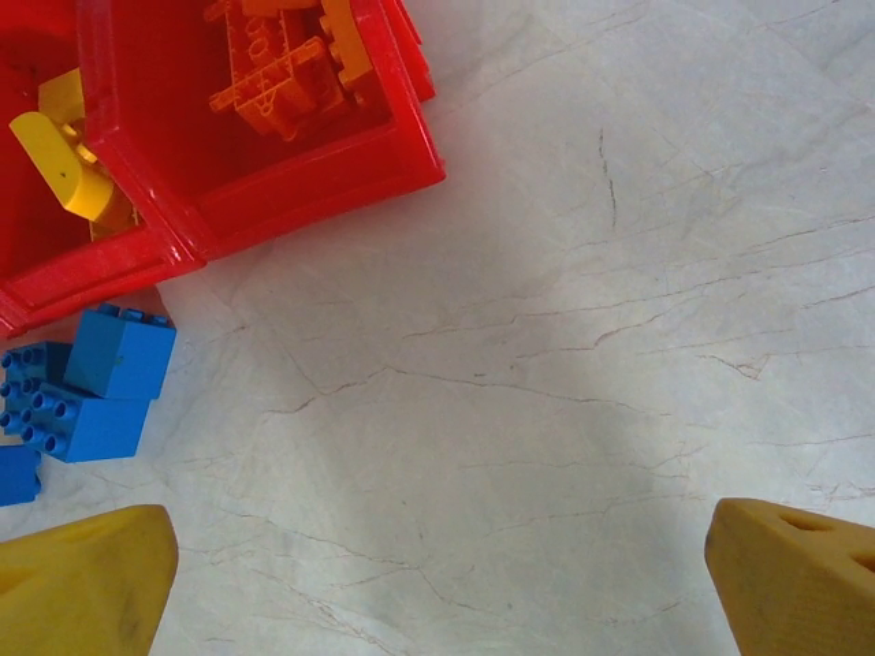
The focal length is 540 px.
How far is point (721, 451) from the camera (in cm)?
19.6
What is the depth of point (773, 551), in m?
0.077
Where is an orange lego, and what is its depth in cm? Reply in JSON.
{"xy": [287, 92], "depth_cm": 23.4}
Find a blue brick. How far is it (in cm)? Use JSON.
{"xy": [119, 358], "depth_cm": 25.7}
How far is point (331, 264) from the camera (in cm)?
26.1
